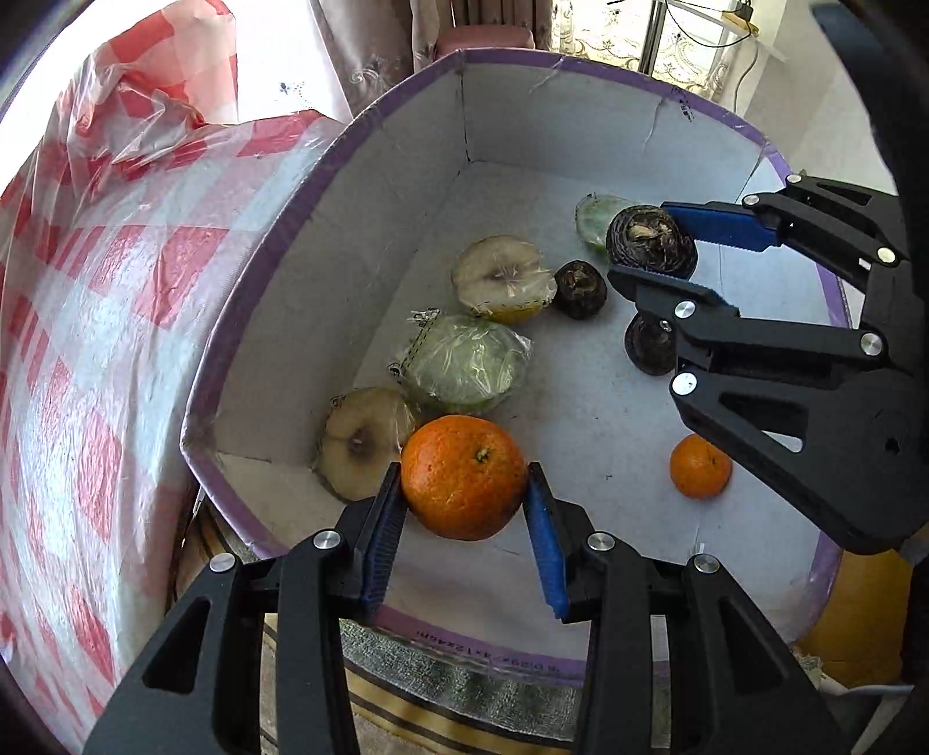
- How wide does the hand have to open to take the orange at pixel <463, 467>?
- ~0.038 metres
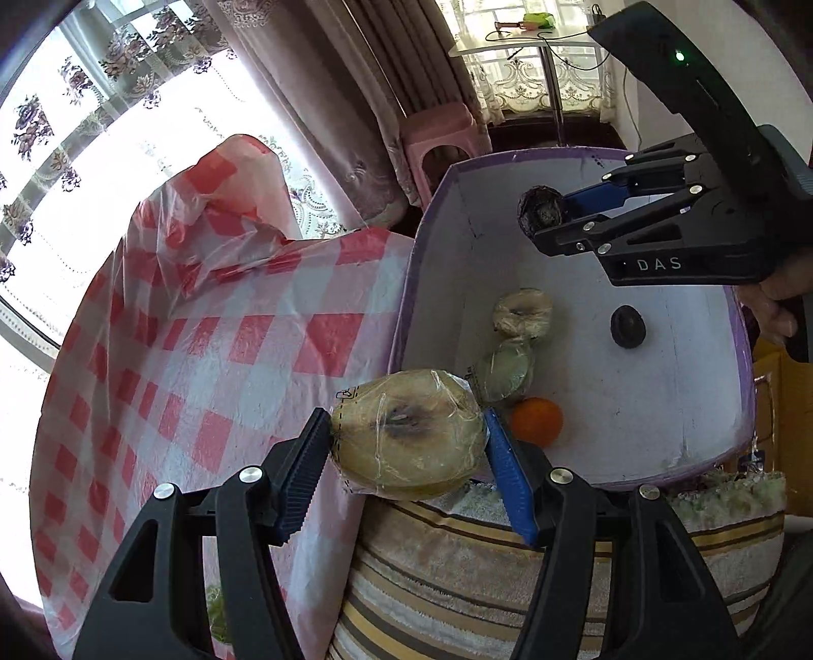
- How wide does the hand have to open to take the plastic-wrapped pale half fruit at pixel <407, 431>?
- ~0.057 metres
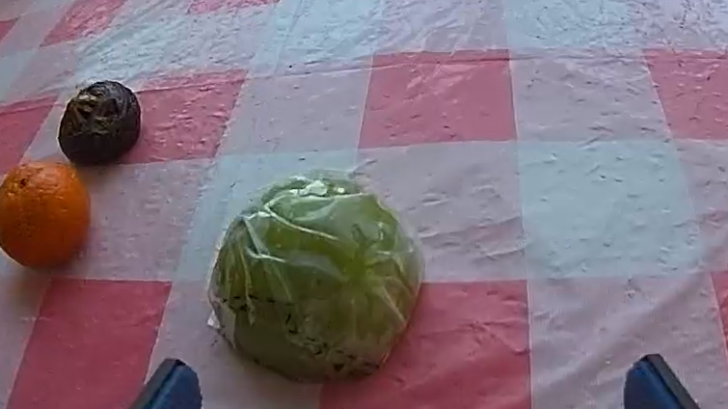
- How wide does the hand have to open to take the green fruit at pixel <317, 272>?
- ~0.054 metres
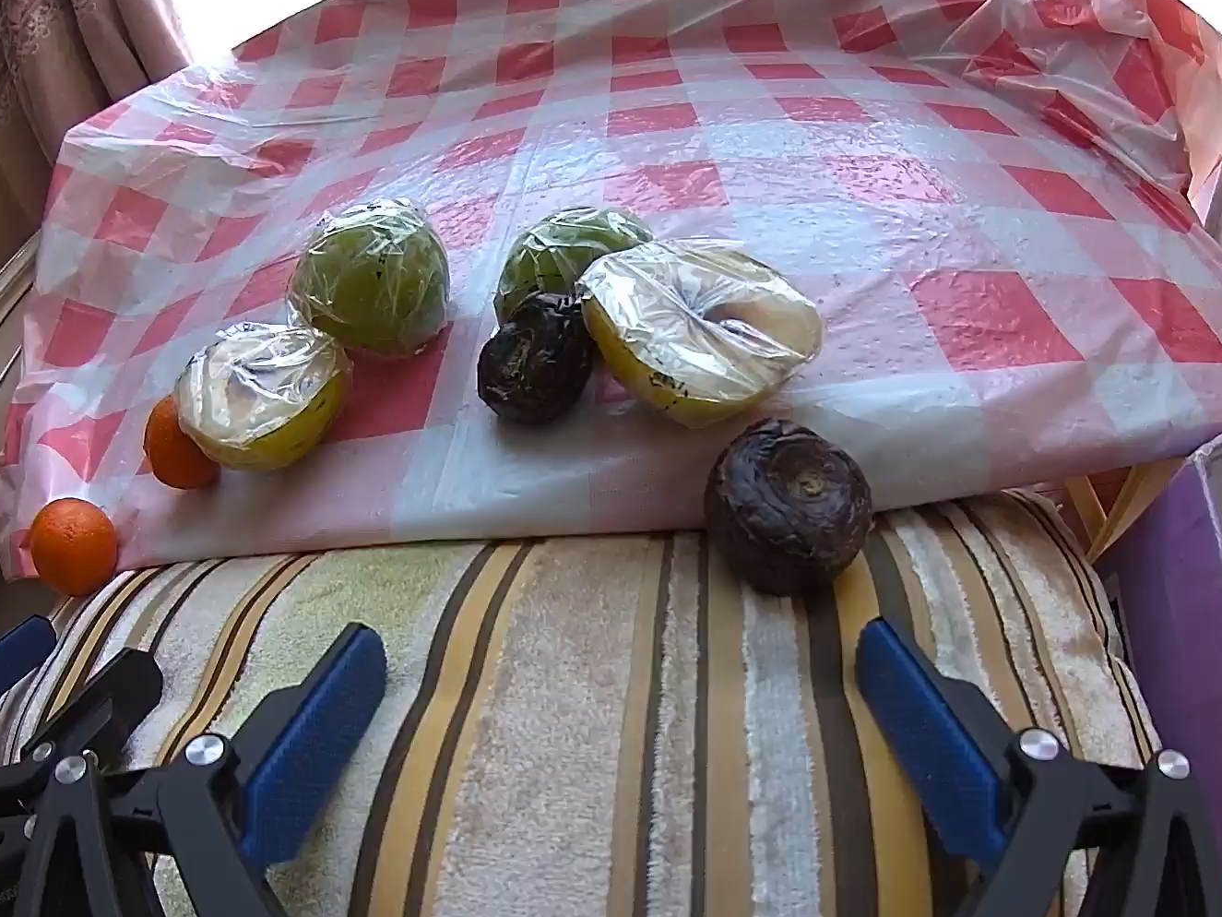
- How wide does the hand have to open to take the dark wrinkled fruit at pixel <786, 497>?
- ~0.038 metres
